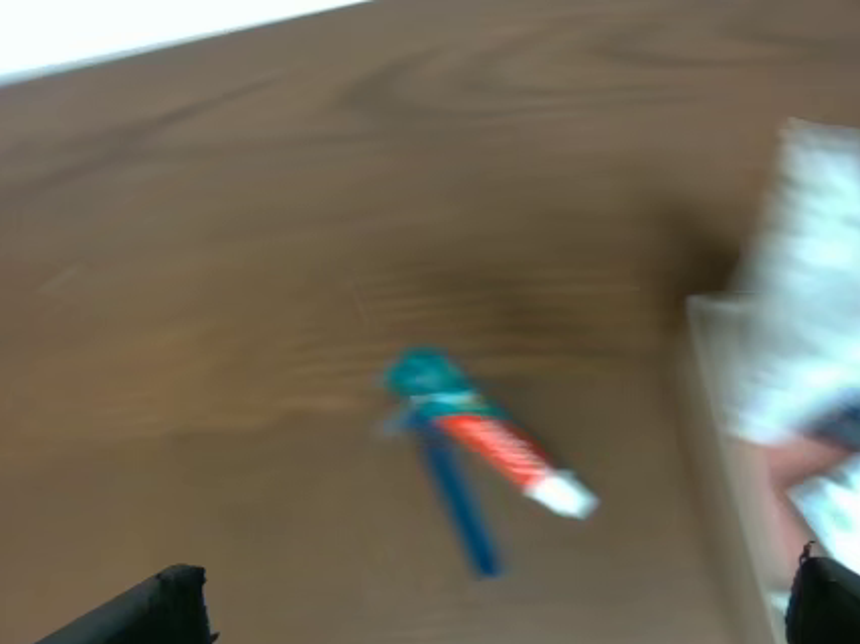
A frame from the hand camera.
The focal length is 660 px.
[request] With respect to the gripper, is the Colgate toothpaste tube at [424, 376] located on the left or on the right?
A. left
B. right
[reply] A. left
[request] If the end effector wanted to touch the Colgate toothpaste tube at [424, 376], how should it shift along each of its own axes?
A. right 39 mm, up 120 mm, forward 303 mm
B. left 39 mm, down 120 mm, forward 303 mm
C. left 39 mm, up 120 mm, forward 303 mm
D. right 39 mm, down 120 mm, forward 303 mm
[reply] B. left 39 mm, down 120 mm, forward 303 mm
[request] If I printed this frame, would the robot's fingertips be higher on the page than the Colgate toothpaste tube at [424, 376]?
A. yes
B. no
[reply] B. no
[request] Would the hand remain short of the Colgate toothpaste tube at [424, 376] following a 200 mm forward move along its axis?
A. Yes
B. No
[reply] A. Yes
